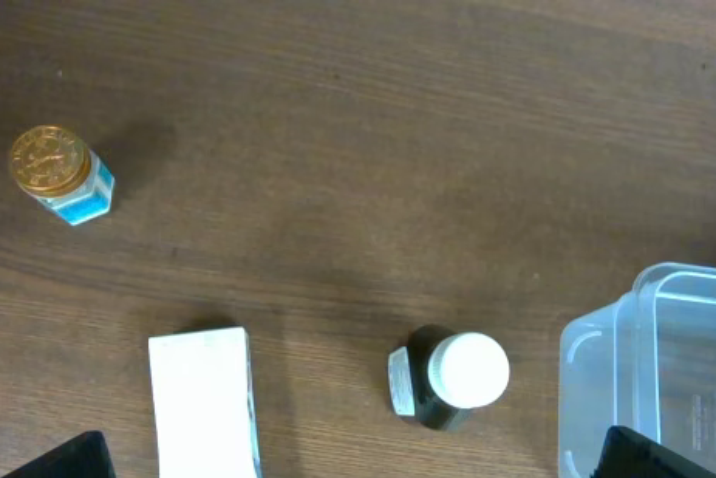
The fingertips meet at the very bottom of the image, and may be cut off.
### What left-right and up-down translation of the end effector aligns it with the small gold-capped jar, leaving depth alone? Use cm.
left by 16.1 cm; up by 0.8 cm

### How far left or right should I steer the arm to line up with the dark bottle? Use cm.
right by 3.6 cm

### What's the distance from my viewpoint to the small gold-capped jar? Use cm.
26.6 cm

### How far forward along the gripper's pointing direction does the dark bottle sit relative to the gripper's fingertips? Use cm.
9.4 cm

